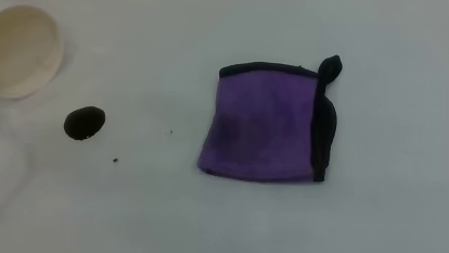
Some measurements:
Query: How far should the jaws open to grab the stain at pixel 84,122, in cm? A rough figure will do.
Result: 4 cm.
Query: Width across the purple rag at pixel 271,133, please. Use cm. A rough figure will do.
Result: 11 cm.
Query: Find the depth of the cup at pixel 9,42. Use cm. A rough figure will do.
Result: 60 cm.
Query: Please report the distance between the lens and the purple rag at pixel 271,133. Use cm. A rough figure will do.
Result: 59 cm.
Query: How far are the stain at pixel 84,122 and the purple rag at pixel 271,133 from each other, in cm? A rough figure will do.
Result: 18 cm.
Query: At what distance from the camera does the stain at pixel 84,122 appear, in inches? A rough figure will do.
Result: 24 in.
